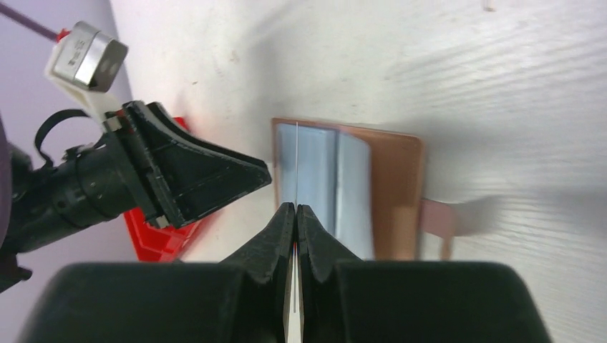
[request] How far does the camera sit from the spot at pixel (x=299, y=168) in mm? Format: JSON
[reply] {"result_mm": 288}
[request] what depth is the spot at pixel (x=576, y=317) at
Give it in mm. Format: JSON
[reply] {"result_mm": 148}
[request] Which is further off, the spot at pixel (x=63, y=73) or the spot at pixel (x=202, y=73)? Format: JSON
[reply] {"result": "spot at pixel (x=202, y=73)"}
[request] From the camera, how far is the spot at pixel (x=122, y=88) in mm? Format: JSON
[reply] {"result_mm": 757}
